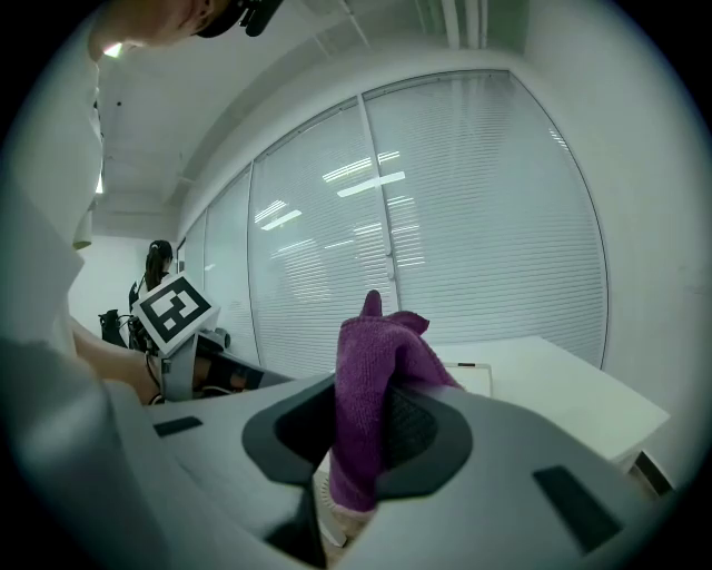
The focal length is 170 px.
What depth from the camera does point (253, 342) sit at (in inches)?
46.65

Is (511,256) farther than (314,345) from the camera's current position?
No

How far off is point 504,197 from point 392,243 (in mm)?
560

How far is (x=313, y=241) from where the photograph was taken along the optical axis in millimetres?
933

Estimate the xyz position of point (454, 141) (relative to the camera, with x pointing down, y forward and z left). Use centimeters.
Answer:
(-70.4, 60.7, -47.7)

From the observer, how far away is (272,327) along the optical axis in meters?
1.085

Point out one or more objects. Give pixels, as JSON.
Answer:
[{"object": "purple cloth", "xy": [375, 366]}]

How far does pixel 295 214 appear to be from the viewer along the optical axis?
0.991 m

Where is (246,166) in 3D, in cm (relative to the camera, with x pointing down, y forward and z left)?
(-115.8, 125.9, 108.6)

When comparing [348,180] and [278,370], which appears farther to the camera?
[278,370]

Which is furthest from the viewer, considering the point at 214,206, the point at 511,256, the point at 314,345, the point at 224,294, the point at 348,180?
the point at 214,206

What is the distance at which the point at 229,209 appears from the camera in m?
1.363

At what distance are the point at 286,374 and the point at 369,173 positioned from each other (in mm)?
1371

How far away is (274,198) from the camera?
1077 millimetres

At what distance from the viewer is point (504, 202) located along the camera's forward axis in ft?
1.787

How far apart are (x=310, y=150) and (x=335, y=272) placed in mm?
882

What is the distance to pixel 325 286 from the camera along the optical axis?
0.903 m

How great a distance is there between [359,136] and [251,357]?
1793 mm
